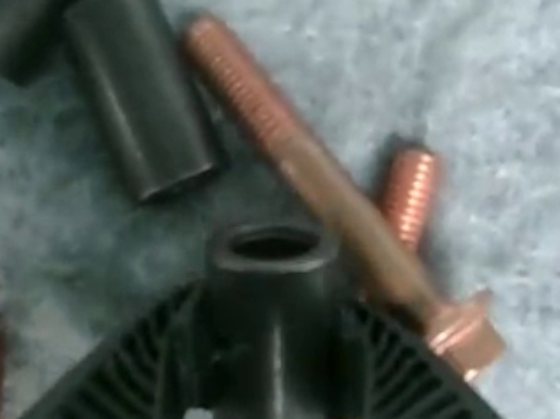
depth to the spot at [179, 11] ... 14.1 centimetres
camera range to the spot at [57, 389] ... 10.0 centimetres
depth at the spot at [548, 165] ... 13.6 centimetres
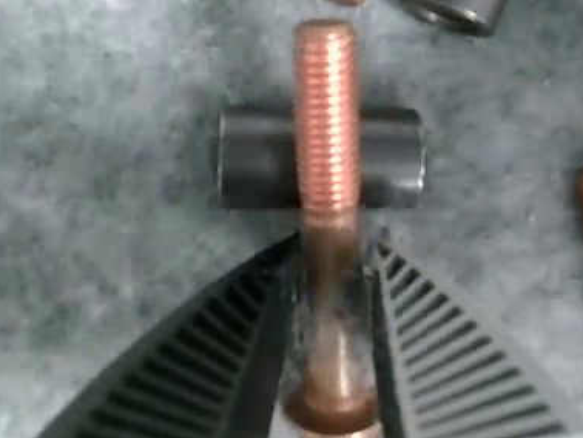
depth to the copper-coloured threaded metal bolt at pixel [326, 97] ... 10.9 centimetres
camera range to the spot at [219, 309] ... 11.3 centimetres
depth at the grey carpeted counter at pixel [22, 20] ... 12.9 centimetres
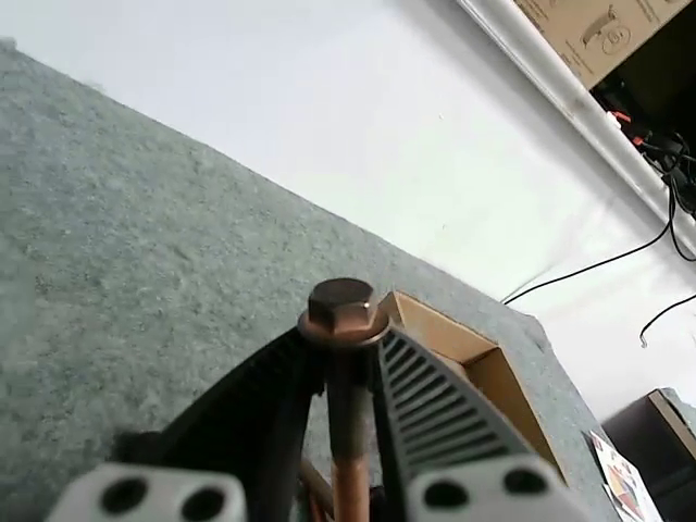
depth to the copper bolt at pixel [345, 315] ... 10.9 centimetres
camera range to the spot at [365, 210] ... 57.6 centimetres
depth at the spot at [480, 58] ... 48.7 centimetres
